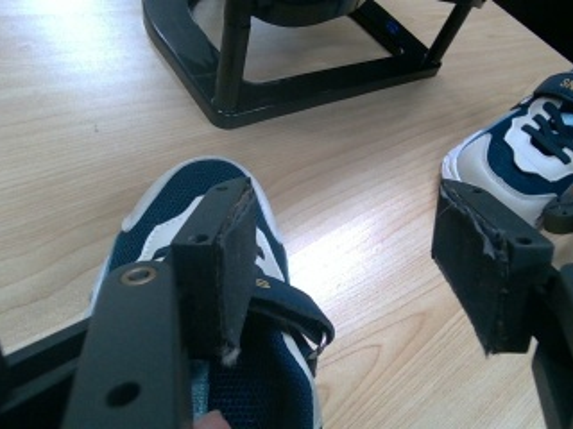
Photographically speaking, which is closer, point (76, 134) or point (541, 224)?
point (76, 134)

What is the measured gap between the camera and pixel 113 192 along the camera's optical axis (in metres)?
0.235

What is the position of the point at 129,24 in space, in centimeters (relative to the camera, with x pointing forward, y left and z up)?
(32.8, 12.8, 15.7)

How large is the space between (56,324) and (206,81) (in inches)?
7.42

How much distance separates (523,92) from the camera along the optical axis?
43.7 cm

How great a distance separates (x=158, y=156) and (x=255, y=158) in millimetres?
63

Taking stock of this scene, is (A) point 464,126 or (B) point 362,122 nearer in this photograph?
(B) point 362,122

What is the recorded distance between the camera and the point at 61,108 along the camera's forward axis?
0.859 feet

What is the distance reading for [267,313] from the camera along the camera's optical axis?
112mm

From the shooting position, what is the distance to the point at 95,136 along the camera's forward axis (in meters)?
0.255

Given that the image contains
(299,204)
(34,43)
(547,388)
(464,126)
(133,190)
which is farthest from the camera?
(464,126)

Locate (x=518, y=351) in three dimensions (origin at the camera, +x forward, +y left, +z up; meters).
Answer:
(0.077, -0.049, -0.029)

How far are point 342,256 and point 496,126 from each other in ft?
0.554

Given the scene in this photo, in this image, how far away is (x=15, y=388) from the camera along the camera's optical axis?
0.065 m

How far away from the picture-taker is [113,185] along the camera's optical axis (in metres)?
0.238

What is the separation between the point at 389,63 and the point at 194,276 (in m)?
0.356

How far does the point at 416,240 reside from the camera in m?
0.268

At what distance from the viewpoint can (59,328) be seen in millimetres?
188

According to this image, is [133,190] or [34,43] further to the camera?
[34,43]

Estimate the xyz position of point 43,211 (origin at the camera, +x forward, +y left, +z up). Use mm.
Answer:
(219, 130, 2)

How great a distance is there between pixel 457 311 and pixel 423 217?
7.4 centimetres

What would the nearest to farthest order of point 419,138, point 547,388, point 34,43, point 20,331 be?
1. point 547,388
2. point 20,331
3. point 34,43
4. point 419,138

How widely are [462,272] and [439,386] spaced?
0.152 m
